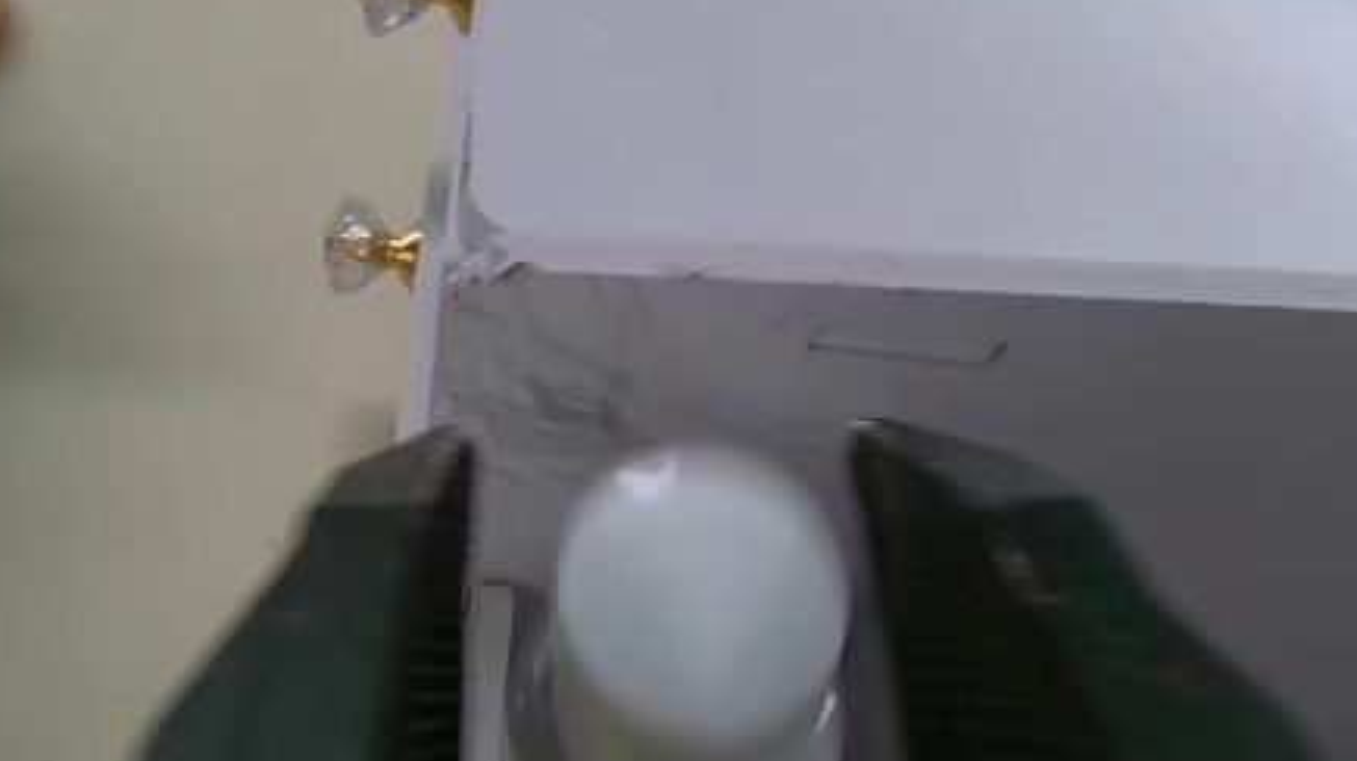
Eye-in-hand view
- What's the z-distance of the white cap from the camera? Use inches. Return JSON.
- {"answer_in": 3.6}
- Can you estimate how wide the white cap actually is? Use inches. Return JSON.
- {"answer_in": 0.9}
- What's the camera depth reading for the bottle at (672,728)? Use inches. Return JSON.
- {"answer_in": 3.7}
